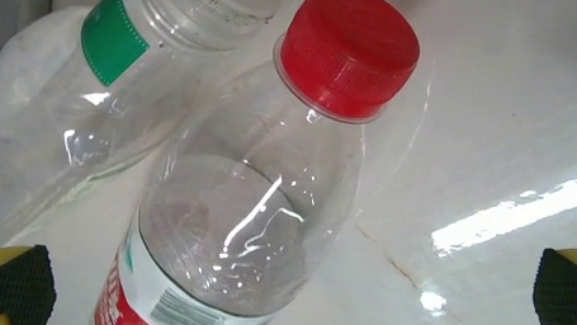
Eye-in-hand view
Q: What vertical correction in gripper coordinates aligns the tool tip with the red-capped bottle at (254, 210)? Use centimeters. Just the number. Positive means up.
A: -3.0
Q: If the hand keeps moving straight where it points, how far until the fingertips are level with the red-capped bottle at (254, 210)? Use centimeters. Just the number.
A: 5.4
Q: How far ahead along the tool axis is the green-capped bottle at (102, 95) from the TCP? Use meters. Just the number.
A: 0.076
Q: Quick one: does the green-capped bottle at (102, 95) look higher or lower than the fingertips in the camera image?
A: higher
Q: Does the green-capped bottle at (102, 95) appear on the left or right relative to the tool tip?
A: left
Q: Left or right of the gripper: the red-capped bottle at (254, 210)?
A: left
